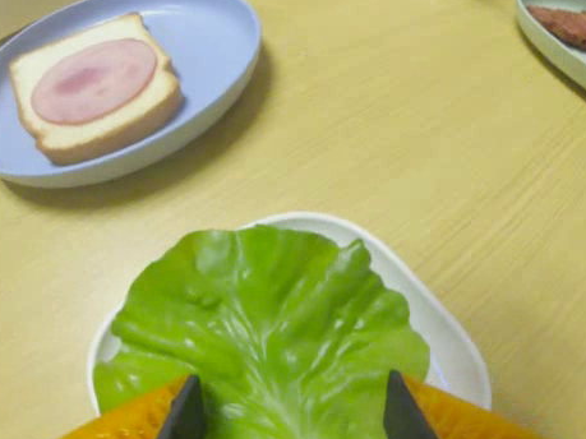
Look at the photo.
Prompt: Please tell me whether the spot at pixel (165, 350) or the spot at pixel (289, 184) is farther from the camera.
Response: The spot at pixel (289, 184)

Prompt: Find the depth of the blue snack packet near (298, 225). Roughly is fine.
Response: Not in the image

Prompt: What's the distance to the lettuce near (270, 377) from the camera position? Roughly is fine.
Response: 135 millimetres

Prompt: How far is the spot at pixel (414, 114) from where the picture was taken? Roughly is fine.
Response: 236 millimetres

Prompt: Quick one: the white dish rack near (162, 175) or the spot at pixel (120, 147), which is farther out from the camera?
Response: White dish rack not visible

